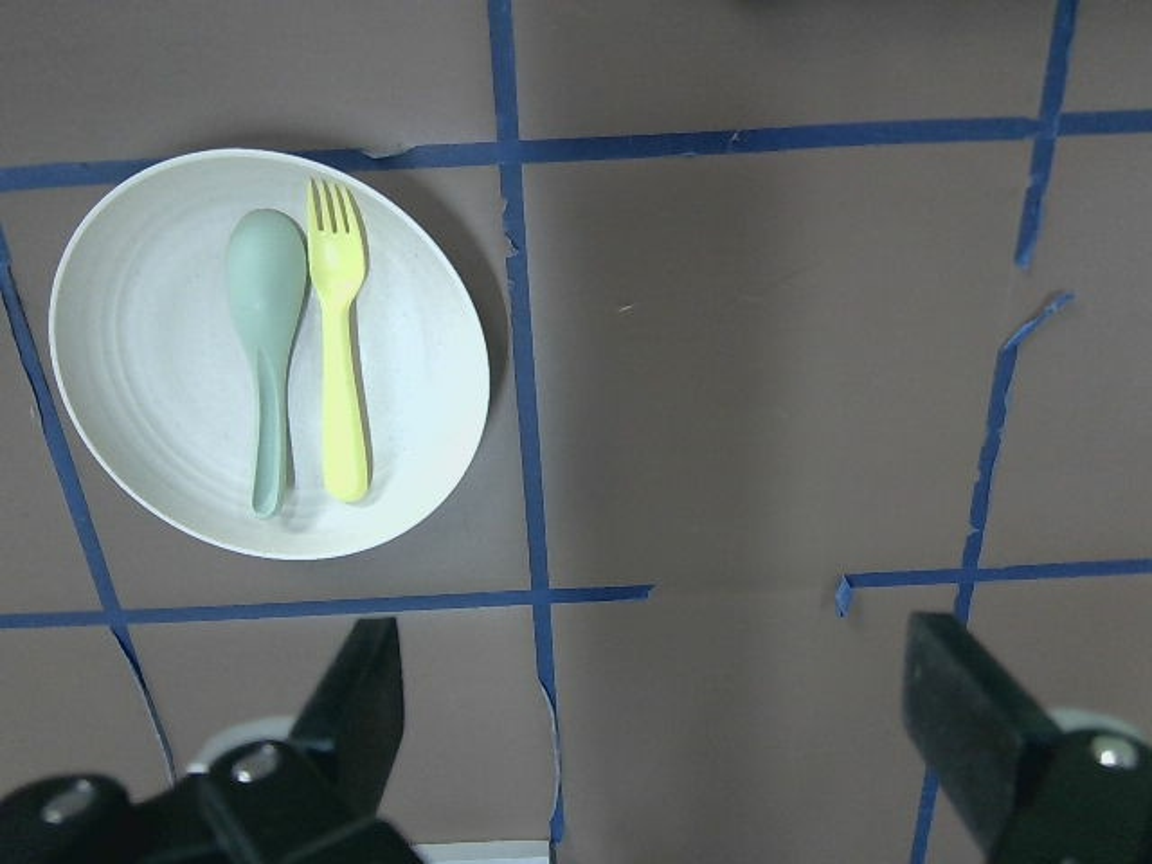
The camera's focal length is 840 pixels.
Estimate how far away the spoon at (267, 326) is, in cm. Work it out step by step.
Real size: about 15.1 cm
Edge pixels: (267, 209), (267, 517)
Size in pixels = 517 - 209 = 308 px
Depth = focal length * real size / size in pixels = 840 * 15.1 / 308 = 41.2 cm
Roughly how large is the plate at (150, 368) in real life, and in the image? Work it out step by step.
Real size: about 19.7 cm
Edge pixels: (65, 253), (473, 457)
Size in pixels = sqrt((473 - 65)^2 + (457 - 253)^2) = 456 px
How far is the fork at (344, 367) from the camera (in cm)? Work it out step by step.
Real size: about 15.3 cm
Edge pixels: (332, 184), (353, 500)
Size in pixels = sqrt((353 - 332)^2 + (500 - 184)^2) = 317 px
Depth = focal length * real size / size in pixels = 840 * 15.3 / 317 = 40.5 cm
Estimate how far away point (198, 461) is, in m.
0.42
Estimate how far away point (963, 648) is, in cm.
12.6
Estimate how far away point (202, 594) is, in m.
0.46
